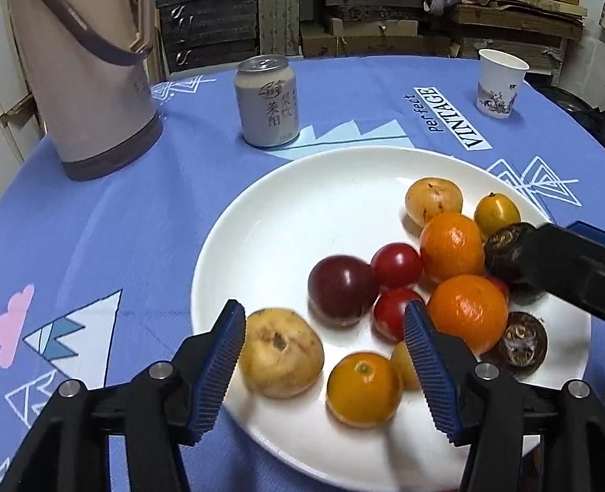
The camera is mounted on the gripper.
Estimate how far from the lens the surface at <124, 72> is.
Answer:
Roughly 29.9 centimeters.
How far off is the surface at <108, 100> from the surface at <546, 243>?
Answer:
That's roughly 40.1 centimeters.
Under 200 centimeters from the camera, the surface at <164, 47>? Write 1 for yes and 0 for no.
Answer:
1
